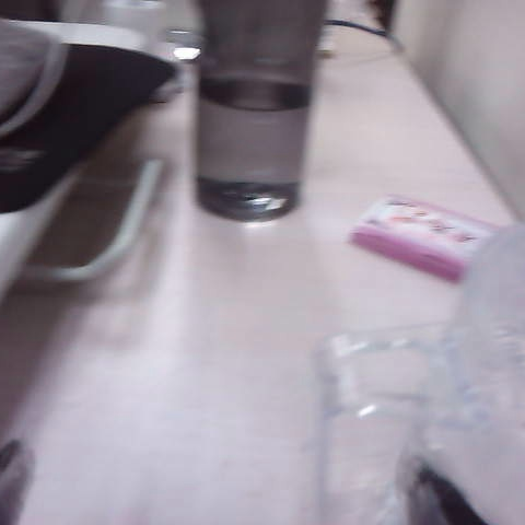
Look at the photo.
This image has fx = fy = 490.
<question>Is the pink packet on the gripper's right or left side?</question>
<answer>It's right for the pink packet.</answer>
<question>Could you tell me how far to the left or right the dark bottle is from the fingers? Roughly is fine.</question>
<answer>Maybe 3mm to the right.</answer>
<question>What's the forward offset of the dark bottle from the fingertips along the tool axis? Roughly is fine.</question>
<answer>Still 202mm.</answer>
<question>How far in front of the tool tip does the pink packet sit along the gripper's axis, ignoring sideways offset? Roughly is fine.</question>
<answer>185mm ahead.</answer>
